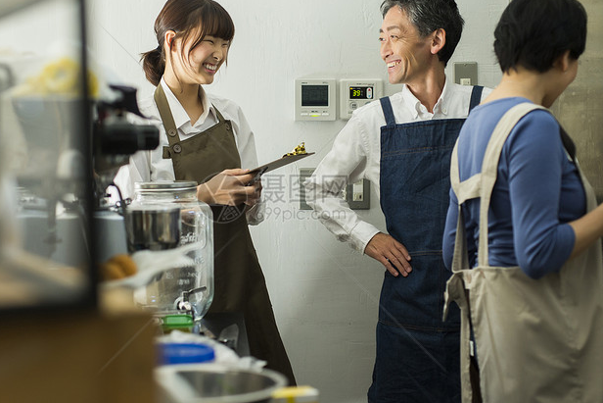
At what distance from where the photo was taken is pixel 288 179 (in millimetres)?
2469

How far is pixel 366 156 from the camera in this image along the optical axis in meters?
2.13

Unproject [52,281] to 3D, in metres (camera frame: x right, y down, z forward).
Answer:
(-0.18, 0.06, 0.52)

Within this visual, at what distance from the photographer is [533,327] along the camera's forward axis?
4.44 feet

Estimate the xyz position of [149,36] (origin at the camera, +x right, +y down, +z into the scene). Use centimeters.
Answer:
(-51, -55, 238)

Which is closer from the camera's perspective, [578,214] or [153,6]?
[578,214]

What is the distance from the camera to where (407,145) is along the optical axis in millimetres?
1997

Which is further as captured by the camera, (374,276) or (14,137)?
(374,276)

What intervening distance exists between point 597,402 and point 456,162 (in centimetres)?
53

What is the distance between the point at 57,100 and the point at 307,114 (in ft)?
6.18

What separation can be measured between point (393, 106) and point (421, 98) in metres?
0.08

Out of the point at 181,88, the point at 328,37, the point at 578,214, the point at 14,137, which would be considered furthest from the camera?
the point at 328,37

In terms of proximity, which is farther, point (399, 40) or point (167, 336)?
point (399, 40)

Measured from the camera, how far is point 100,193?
41.2 inches

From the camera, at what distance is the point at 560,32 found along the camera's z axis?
136 cm

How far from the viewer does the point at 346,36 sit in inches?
94.6

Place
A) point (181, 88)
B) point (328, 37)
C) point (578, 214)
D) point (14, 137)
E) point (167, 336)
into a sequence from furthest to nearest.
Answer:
point (328, 37)
point (181, 88)
point (578, 214)
point (167, 336)
point (14, 137)

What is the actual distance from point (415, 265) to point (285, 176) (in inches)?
26.0

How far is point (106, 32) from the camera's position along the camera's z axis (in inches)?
91.6

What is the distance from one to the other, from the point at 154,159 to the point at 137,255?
3.55 feet

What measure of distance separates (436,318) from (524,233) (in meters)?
0.71

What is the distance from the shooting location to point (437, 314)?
6.39 feet

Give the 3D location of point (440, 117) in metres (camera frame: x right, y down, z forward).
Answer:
(0.40, -0.24, 2.07)
